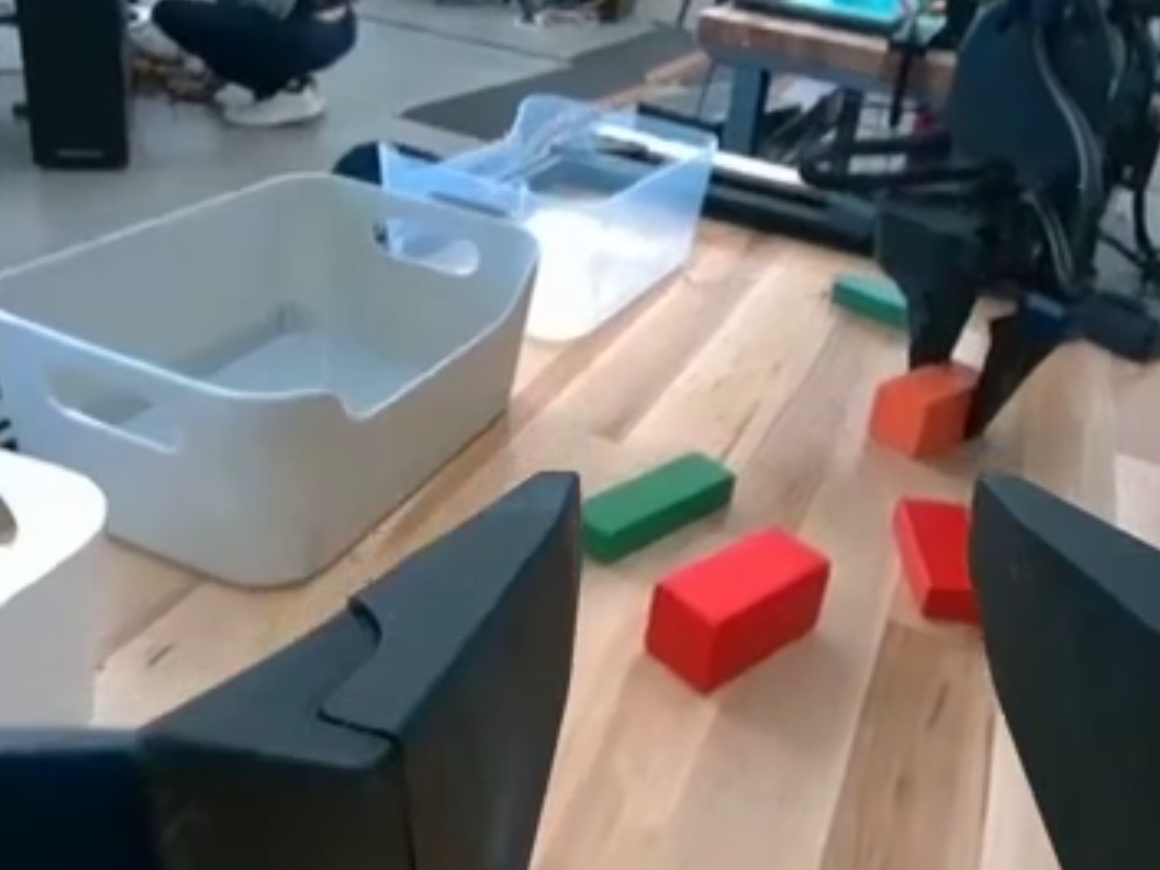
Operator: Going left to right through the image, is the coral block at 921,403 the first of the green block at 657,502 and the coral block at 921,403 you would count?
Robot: no
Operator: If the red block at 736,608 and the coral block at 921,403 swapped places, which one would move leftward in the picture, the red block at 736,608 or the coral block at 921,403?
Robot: the coral block
